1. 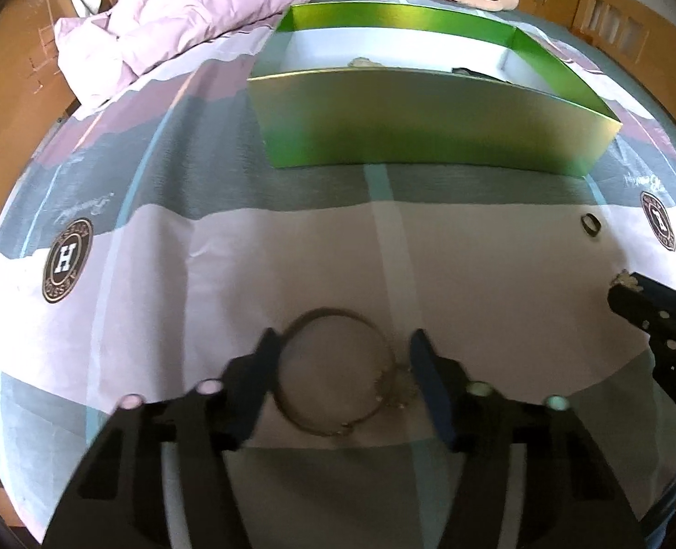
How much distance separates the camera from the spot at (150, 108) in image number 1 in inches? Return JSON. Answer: {"result_in": 9.6}
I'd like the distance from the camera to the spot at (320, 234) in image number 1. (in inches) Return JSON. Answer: {"result_in": 6.3}
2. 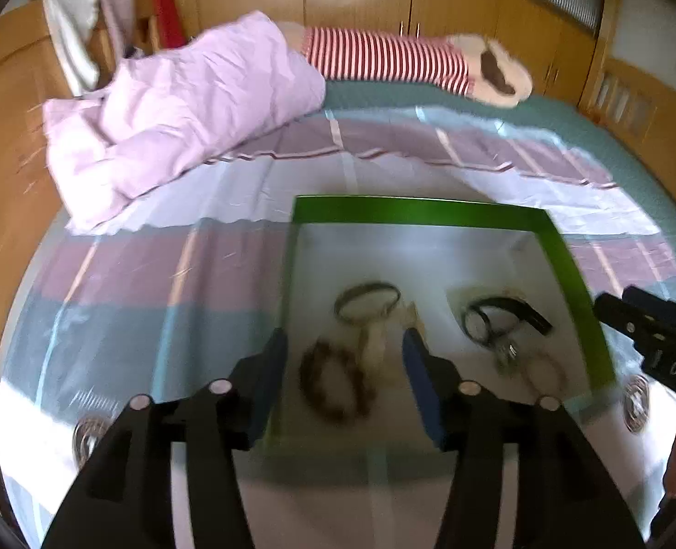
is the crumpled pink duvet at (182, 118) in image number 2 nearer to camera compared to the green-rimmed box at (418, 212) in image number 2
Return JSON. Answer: {"result": false}
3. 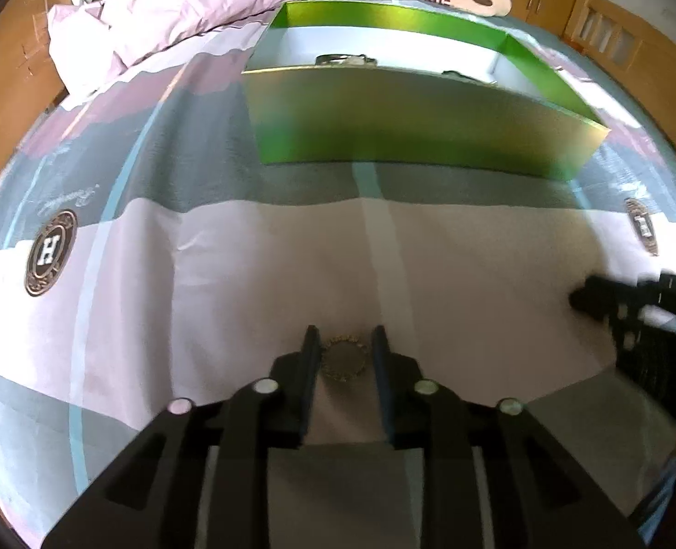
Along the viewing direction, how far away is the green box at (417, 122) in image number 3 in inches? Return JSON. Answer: {"result_in": 5.9}
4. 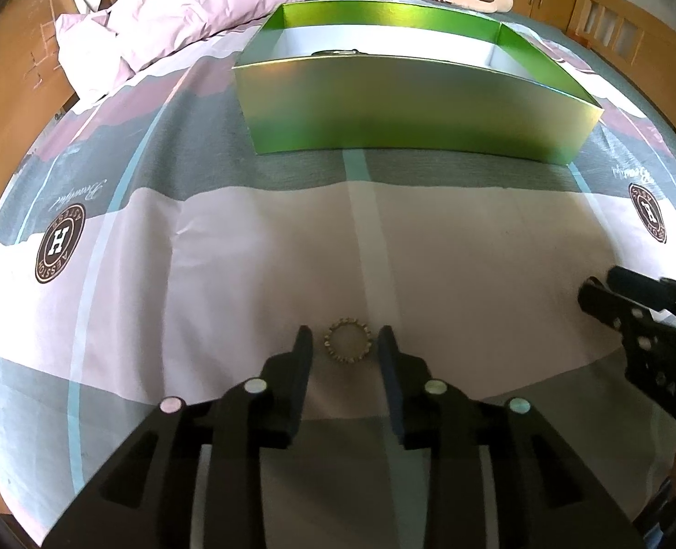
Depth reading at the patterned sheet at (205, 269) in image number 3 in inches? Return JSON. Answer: {"result_in": 5.7}
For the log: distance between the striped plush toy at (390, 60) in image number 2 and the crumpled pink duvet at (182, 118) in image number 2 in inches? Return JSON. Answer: {"result_in": 25.0}
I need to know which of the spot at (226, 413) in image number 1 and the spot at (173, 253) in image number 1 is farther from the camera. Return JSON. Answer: {"result": "spot at (173, 253) in image number 1"}
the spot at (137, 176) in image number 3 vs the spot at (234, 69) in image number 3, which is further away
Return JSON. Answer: {"result": "spot at (234, 69) in image number 3"}
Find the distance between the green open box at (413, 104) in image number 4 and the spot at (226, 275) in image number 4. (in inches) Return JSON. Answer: {"result_in": 6.0}
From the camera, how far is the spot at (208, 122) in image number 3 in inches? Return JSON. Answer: {"result_in": 7.9}
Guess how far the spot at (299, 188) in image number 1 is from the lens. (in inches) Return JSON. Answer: {"result_in": 6.9}
